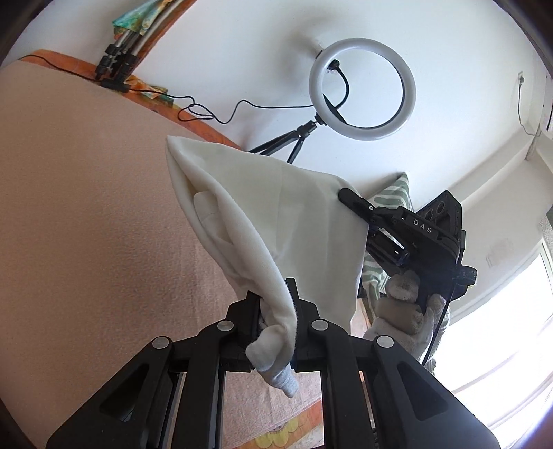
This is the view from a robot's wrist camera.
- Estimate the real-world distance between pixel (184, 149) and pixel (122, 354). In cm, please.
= 17.3
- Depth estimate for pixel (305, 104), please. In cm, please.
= 48.8
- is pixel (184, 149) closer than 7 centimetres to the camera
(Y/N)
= N
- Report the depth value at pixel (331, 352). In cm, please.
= 6.1
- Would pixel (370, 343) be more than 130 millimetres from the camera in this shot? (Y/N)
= N
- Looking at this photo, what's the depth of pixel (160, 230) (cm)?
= 21.9
